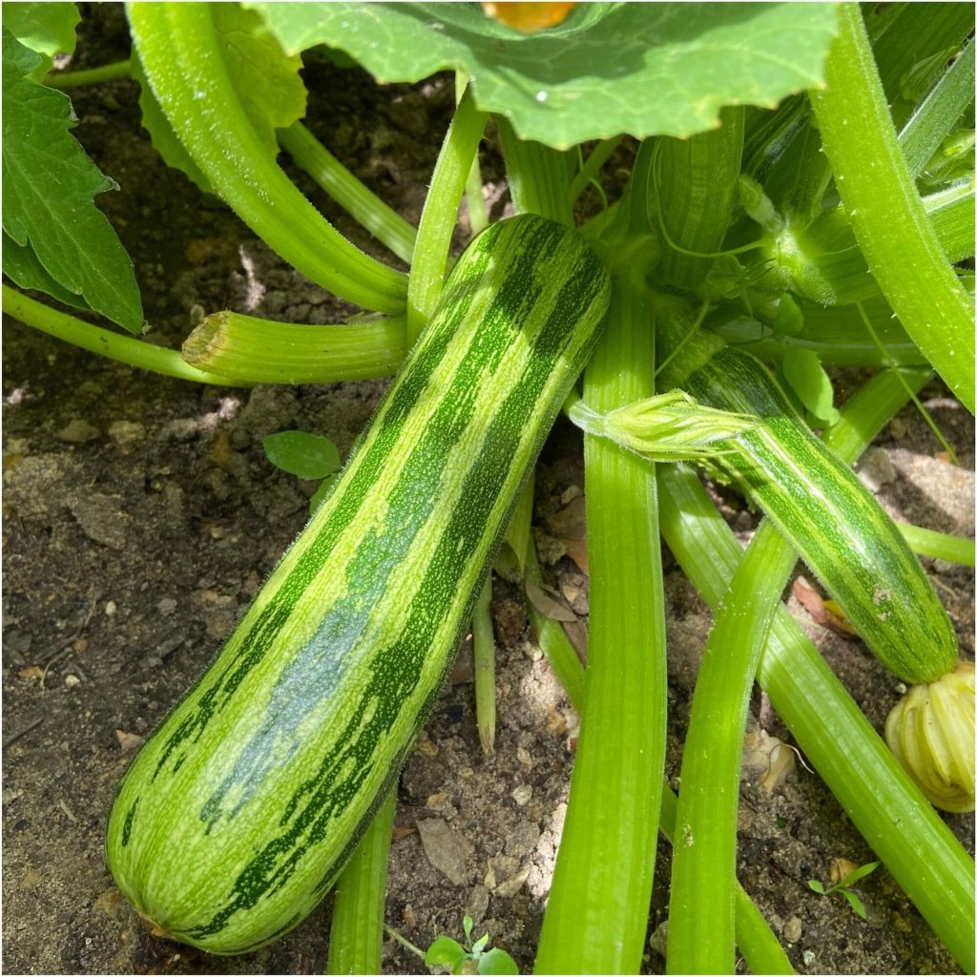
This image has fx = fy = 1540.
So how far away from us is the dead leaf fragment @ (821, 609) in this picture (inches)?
23.7 in
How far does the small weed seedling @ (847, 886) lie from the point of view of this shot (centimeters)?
54.9 cm
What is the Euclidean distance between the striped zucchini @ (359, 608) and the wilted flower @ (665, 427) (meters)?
0.122 m
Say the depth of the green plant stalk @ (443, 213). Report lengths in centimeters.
52.6 cm
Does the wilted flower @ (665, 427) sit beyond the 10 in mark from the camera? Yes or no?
yes
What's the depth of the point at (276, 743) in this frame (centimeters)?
44.9 cm
